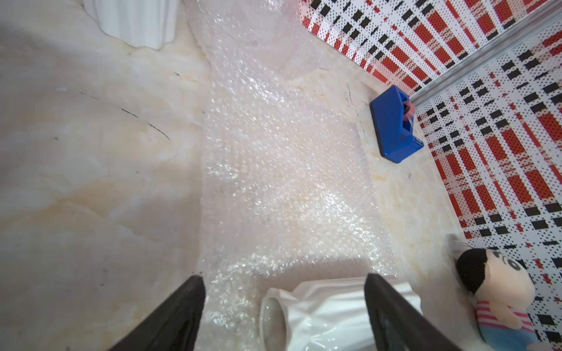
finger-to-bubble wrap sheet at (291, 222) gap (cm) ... 14.3
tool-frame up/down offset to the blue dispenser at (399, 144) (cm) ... 4.5 down
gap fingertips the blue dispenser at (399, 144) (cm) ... 40.6
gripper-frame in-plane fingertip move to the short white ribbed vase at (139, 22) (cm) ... 14.1 left / 12.5 up
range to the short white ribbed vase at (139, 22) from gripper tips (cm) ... 25.5
